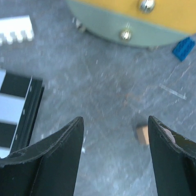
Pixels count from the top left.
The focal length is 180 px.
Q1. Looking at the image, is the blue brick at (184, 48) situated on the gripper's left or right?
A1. Right

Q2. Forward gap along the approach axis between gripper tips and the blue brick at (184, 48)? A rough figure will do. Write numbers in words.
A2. Ten inches

